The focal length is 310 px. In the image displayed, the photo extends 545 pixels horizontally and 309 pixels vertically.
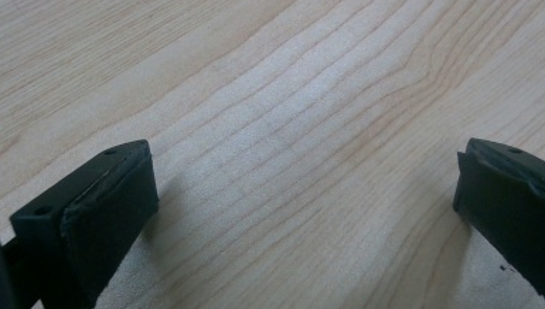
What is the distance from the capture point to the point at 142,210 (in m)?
0.08

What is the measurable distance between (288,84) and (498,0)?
0.324ft

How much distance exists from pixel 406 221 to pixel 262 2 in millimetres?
102

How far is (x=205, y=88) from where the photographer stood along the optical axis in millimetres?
112

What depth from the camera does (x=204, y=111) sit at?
0.354ft

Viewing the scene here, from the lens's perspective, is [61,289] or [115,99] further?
[115,99]

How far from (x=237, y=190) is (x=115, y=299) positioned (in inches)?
1.76

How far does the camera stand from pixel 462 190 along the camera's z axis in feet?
0.27

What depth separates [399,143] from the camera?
0.10 m

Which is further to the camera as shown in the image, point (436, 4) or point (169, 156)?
point (436, 4)

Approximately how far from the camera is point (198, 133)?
105mm

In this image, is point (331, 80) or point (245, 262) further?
point (331, 80)

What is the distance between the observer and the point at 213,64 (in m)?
0.12

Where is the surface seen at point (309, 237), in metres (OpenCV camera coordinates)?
(0.011, 0.024, 0.091)

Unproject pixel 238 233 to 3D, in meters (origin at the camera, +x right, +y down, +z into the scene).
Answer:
(-0.010, 0.023, 0.092)

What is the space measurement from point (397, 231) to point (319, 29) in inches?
3.20

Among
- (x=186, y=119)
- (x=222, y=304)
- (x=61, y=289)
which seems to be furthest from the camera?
(x=186, y=119)

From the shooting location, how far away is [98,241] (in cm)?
6.2

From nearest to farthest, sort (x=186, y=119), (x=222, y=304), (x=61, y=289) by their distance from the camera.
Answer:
(x=61, y=289) → (x=222, y=304) → (x=186, y=119)

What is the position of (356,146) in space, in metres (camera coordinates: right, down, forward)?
(0.028, -0.003, 0.101)

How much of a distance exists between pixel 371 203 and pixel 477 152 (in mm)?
32

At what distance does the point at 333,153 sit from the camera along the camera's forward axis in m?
0.10

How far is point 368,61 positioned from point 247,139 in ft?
0.18
